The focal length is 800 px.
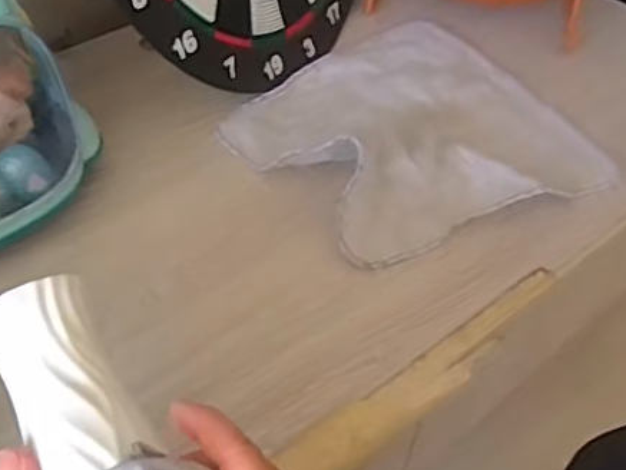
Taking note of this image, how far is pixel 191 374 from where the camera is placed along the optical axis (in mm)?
524

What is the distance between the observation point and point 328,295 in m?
0.577

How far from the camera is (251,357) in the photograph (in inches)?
21.26

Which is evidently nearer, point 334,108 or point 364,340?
point 364,340

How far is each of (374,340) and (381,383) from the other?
3.6cm

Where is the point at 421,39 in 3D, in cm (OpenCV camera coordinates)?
(10.8, -19.6, 80.0)

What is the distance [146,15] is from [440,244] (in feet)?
0.926

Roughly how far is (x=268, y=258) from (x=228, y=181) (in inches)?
3.50

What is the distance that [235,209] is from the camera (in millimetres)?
631

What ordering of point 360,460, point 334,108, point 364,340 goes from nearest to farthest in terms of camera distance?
point 360,460 → point 364,340 → point 334,108

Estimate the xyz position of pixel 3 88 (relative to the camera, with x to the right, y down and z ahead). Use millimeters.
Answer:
(-215, -102, 543)

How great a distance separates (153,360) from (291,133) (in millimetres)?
252

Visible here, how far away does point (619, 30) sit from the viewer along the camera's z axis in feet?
2.707

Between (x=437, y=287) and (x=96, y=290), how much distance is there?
24.9 centimetres

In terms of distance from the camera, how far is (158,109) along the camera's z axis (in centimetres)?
71.0

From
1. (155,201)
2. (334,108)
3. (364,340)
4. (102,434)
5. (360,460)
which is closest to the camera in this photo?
(102,434)

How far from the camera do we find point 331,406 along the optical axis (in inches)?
20.36

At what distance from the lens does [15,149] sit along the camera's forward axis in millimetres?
556

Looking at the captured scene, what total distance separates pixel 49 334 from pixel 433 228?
1.103ft

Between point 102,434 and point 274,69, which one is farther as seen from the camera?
point 274,69

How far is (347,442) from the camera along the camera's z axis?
49.2cm

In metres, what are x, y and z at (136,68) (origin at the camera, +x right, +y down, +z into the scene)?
(-0.169, -0.159, 0.754)
